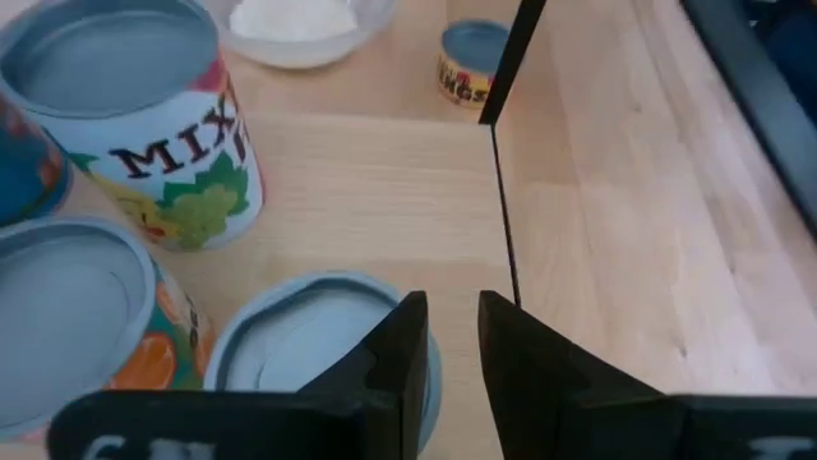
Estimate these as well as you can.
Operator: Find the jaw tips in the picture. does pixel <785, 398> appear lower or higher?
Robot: lower
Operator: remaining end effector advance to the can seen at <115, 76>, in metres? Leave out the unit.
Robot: 0.047
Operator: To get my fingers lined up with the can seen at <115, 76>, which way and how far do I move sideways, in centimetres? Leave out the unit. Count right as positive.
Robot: -10.8
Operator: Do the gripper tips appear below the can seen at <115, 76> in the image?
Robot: yes
